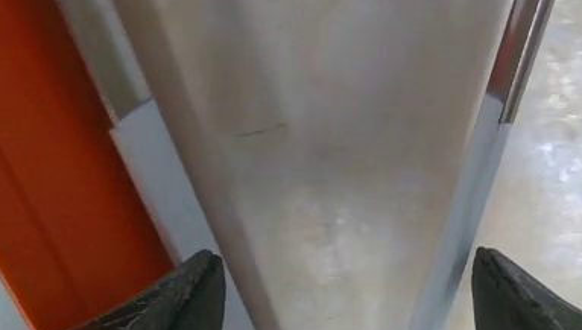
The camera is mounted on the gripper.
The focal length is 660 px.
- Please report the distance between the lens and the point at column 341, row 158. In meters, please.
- Estimated at 0.166m.
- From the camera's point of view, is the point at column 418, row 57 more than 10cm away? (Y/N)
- Y.
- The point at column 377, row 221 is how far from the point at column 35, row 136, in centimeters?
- The distance is about 8.3cm.
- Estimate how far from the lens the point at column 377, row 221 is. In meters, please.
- Around 0.171m.
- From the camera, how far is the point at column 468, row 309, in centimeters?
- Depth: 17.7cm.
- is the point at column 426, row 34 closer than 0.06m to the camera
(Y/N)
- N.
